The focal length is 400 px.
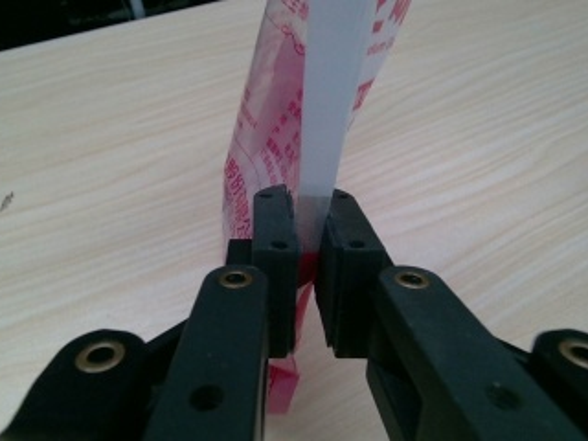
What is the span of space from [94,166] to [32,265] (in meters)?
0.080

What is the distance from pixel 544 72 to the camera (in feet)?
1.076

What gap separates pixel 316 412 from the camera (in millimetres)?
163

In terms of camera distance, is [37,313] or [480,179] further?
[480,179]

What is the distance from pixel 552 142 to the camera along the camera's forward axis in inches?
10.67

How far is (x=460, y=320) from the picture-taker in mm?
64

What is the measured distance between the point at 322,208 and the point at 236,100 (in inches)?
9.53

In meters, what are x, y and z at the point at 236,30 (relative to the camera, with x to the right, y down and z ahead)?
(-0.056, -0.184, 0.381)

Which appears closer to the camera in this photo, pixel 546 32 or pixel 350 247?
pixel 350 247

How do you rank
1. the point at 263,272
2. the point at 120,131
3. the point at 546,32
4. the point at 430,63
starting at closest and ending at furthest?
1. the point at 263,272
2. the point at 120,131
3. the point at 430,63
4. the point at 546,32

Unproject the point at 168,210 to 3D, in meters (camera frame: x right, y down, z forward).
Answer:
(-0.075, -0.006, 0.233)

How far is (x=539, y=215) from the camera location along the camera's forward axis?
230 mm

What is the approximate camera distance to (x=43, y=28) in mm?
1329

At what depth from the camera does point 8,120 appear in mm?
291

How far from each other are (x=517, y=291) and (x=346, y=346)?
149 millimetres

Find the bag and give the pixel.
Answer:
(326, 111)

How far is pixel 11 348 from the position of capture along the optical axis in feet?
0.585

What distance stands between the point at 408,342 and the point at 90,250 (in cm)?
19.9
